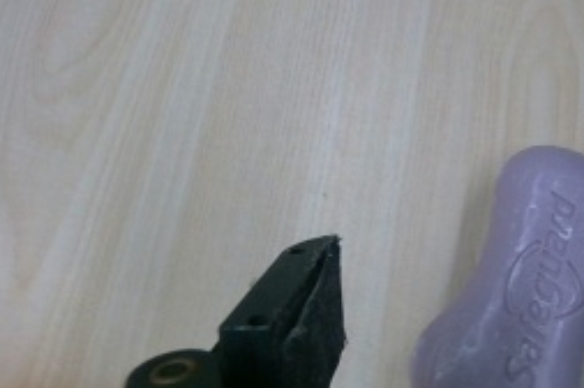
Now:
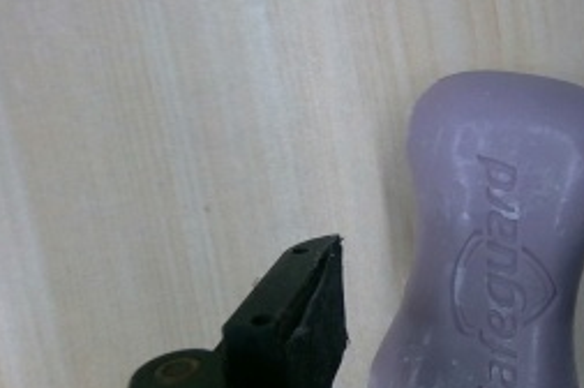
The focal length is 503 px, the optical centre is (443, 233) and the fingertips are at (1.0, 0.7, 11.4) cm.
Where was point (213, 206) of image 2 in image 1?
[330, 194]
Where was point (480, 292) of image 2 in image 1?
[528, 285]
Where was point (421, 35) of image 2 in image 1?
[520, 124]
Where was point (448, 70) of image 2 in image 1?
[537, 144]
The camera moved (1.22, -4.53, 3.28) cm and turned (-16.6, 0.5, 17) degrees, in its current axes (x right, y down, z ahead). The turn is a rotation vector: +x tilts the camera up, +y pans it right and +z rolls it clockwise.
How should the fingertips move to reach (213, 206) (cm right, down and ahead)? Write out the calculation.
Match in image 1: (330, 194)
Lens distortion: small
With the camera's turn undone = (330, 194) rotated by (16.6, -0.5, -17) degrees = (290, 81)
Disparity in y = 81 − 206 = -125 px
Pixels from centre = 81 − 233 = -152 px
Depth = (focal length × move down − pixels from centre × move ahead) / disparity = (503 × (-4.53) − (-152) × 3.28) / (-125) = (-2278.59 − (-498.56)) / (-125) = -1780.03 / (-125) = 14.2 cm
Right of the camera = (x − centre x) × depth / focal length = (213 − 443) × 14.2 / 503 = -6.5 cm
Down from the camera = (y − centre y) × depth / focal length = (206 − 233) × 14.2 / 503 = -0.8 cm
From the fingertips = (right, down, depth) − fingertips = (-6.5, -0.8, 14.2) − (1.0, 0.7, 11.4) = (-7.5, -1.5, 2.8) cm
Would the fingertips close on that exact spot? no
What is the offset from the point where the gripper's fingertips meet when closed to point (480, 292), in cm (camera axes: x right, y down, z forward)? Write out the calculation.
Match in image 1: (528, 285)
Lens distortion: small
With the camera's turn undone = (528, 285) rotated by (16.6, -0.5, -17) degrees = (515, 113)
Disparity in y = 113 − 292 = -179 px
Pixels from centre = 113 − 233 = -120 px
Depth = (focal length × move down − pixels from centre × move ahead) / disparity = (503 × (-4.53) − (-120) × 3.28) / (-179) = (-2278.59 − (-393.6)) / (-179) = -1884.99 / (-179) = 10.5 cm
Right of the camera = (x − centre x) × depth / focal length = (480 − 443) × 10.5 / 503 = 0.8 cm
Down from the camera = (y − centre y) × depth / focal length = (292 − 233) × 10.5 / 503 = 1.2 cm
From the fingertips = (right, down, depth) − fingertips = (0.8, 1.2, 10.5) − (1.0, 0.7, 11.4) = (-0.2, 0.5, -0.9) cm
Would the fingertips close on that exact spot? yes
